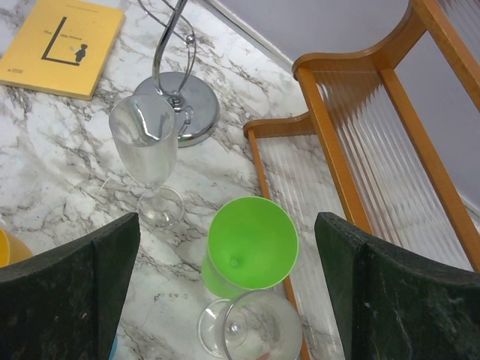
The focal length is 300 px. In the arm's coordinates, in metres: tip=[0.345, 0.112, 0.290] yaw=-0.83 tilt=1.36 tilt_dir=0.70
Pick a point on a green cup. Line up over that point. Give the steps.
Green cup: pixel (252, 247)
Spot straight below the gripper: (196, 290)
Error right in the picture ≈ 0.057 m
Error up in the picture ≈ 0.037 m
Picture right, in the arm's axes = (cos(yaw), sin(yaw)) = (cos(-0.83), sin(-0.83)) = (0.675, -0.738)
Picture up, in the arm's axes = (-sin(yaw), cos(yaw)) = (0.738, 0.675)
Move = error right * picture right + error up * picture up = 0.057 * (0.675, -0.738) + 0.037 * (0.738, 0.675) = (0.066, -0.017) m
Goal = tip + move = (0.345, 0.112) + (0.066, -0.017) = (0.411, 0.095) m
Distance to move = sqrt(0.066^2 + (-0.017)^2) = 0.068 m
Lined up to begin with (within 0.02 m)? 0.068 >= 0.02, so no
